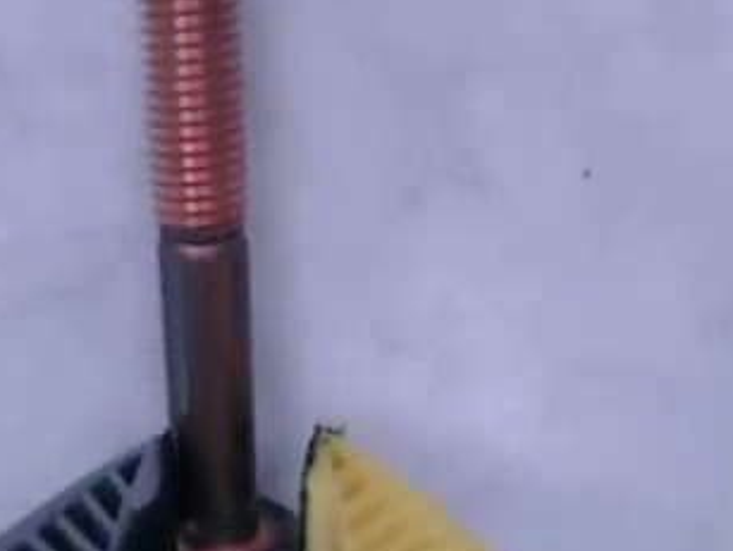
1. How far does the camera sit from the bolt at (204,277)?
12.1 centimetres
2. The spot at (10,473) and the spot at (600,492): which one is nearer to the camera?
the spot at (10,473)
3. Taking depth into account, what's the distance between the bolt at (204,277) and the spot at (213,244)?
0.4 centimetres
4. Is the spot at (213,244) nearer the camera than the spot at (715,230), or is it the reverse?
the spot at (213,244)
5. What distance is the spot at (691,170) from the camera at?
14.2 centimetres
